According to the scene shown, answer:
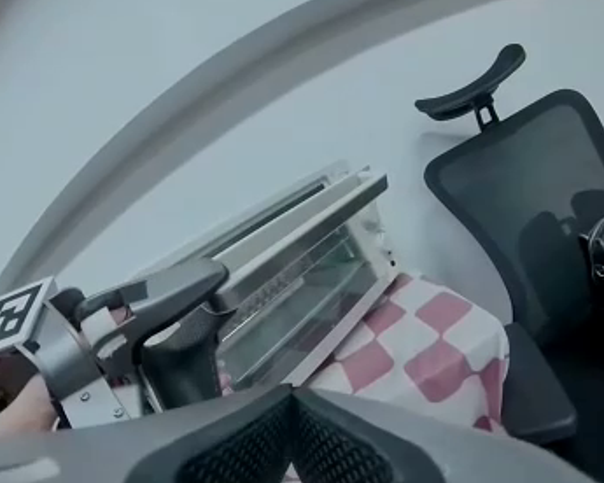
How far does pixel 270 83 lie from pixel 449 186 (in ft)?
2.067

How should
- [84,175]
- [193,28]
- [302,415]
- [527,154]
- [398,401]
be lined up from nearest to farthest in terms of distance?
[302,415] → [398,401] → [527,154] → [193,28] → [84,175]

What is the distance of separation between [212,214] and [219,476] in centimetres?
84.3

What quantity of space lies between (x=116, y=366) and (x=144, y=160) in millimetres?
905

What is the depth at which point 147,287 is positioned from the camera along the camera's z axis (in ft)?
0.499

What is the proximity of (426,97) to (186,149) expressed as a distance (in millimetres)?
812

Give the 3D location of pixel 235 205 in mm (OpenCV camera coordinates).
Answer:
(-214, -118, 837)

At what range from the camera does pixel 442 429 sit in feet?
0.213

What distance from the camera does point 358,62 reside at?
784 millimetres

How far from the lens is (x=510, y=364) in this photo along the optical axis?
269mm

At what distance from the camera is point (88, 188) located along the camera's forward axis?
0.799 meters

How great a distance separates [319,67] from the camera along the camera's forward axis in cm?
78.9

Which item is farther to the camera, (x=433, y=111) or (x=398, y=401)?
(x=433, y=111)

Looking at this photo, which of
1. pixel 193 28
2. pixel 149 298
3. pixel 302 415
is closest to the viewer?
pixel 302 415

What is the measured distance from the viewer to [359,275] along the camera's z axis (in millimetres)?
459

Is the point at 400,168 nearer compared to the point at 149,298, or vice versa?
the point at 149,298

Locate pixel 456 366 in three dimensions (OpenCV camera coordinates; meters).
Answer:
(0.173, 0.136, 0.252)

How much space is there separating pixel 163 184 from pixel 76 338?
2.784ft

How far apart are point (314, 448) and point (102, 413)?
10.6cm

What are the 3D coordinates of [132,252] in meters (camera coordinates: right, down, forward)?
(-0.616, 0.033, 0.858)

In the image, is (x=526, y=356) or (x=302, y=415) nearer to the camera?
(x=302, y=415)

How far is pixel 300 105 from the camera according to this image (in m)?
0.804

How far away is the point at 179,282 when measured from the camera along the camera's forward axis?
160 mm
